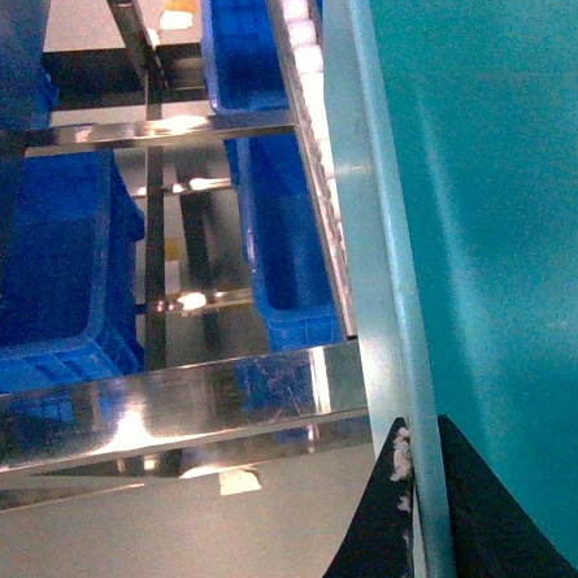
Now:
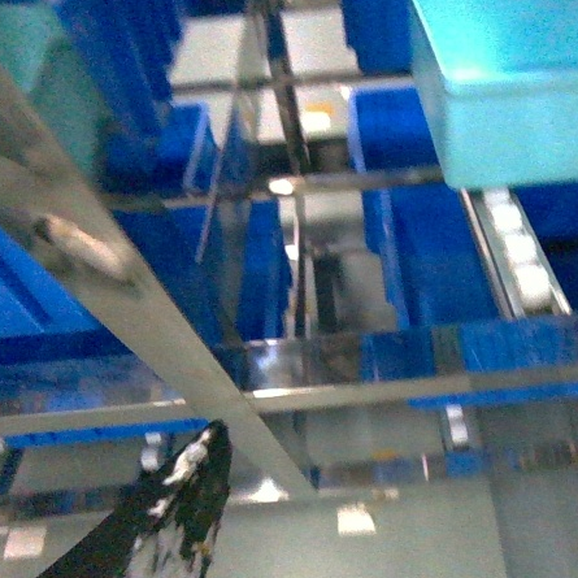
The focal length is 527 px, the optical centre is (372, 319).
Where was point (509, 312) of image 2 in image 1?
[344, 323]
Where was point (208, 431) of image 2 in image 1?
on the gripper
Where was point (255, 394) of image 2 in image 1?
out of view
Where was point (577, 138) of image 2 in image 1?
hidden
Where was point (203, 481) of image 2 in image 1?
on the gripper
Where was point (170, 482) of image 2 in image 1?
on the gripper
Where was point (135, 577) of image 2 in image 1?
on the gripper
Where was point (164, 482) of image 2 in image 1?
on the gripper
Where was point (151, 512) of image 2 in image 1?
on the gripper
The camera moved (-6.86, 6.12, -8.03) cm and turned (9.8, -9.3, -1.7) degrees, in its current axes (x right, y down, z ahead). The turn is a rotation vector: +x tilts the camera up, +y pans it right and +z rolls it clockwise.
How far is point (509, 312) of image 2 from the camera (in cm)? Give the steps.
Same point in image 1: (344, 323)
Lens distortion: small
Without the rotation = (344, 323) rotated by (-9.8, 9.3, 1.7) degrees = (429, 415)
Parallax in y = 415 - 312 = 103 px
Pixels from centre = 415 - 319 = 96 px
Depth = (focal length × move down - pixels from centre × move ahead) / parallax = (527 × 6.12 - 96 × (-8.03)) / 103 = (3225.24 - (-770.88)) / 103 = 3996.12 / 103 = 38.8 cm
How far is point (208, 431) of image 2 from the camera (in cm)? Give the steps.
Same point in image 1: it moves with the camera, so can't triangulate
Depth by eye ≈ 9.1 cm
